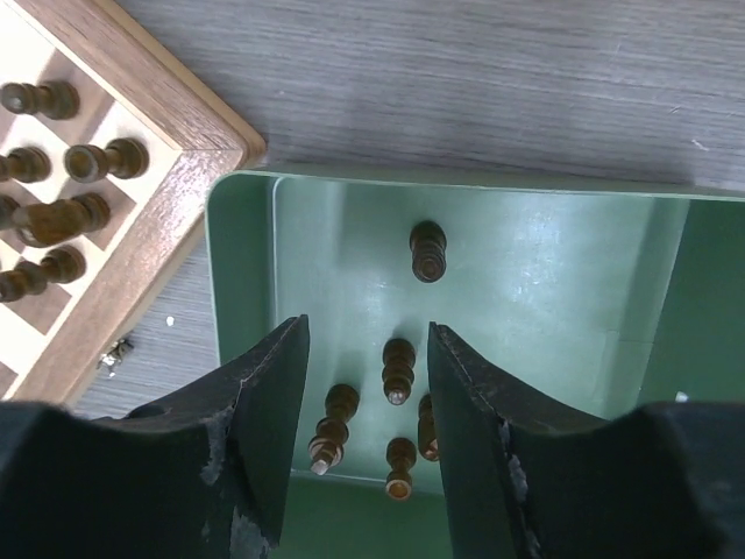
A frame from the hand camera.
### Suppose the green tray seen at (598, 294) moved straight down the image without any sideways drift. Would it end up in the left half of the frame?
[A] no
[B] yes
A

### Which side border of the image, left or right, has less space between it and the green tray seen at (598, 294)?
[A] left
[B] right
B

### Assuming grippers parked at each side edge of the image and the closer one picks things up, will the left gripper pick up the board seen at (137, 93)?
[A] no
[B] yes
B

